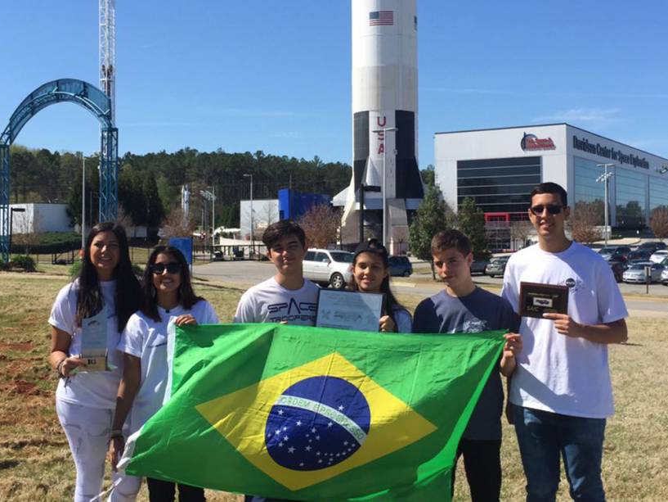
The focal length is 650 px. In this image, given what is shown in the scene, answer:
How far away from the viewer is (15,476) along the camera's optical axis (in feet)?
17.8

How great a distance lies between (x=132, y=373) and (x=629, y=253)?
1998 inches

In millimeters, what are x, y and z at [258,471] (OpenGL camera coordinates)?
(-434, -1272, -3781)

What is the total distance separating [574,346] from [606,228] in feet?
197

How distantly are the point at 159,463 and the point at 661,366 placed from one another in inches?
369

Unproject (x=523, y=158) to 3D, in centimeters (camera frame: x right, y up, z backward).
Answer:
(2273, 1107, -7759)

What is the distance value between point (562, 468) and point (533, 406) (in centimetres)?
244

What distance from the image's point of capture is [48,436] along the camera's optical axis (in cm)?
660

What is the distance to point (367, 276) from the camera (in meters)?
4.12

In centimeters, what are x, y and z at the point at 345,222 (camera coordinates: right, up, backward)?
(127, 315, -7187)

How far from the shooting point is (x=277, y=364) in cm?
390

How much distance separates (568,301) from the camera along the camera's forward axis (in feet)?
12.0

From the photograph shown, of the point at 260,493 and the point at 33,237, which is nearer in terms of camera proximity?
the point at 260,493

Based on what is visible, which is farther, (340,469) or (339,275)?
(339,275)

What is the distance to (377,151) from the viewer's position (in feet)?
217

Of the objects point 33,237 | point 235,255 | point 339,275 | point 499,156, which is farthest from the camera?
point 499,156

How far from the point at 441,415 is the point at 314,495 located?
86 centimetres

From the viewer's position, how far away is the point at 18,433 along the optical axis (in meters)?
6.69

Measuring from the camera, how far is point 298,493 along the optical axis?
12.3ft

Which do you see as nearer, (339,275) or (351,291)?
(351,291)

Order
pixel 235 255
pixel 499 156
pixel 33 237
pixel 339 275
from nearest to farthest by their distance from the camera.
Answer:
pixel 339 275 < pixel 33 237 < pixel 235 255 < pixel 499 156

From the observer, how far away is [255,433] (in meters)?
3.81

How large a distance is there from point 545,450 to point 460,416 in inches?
21.2
